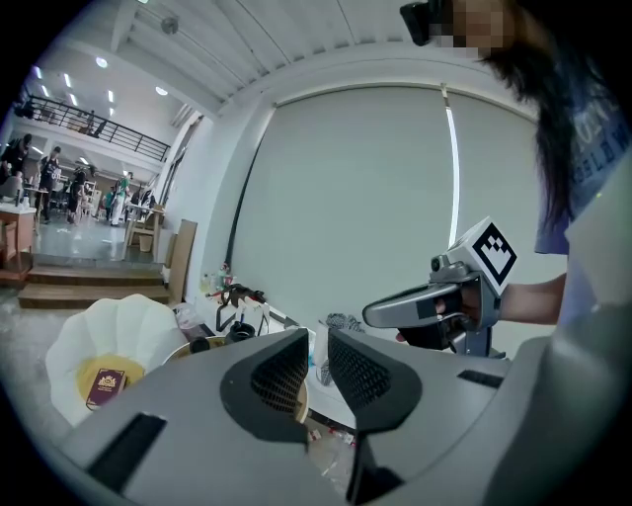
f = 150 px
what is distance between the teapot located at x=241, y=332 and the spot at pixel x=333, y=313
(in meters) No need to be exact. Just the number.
0.50

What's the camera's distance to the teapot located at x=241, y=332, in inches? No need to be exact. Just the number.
20

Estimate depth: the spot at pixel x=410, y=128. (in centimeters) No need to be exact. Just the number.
71

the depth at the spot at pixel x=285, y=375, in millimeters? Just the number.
78

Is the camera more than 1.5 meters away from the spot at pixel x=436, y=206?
No

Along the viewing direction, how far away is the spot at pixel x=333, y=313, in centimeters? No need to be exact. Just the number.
83

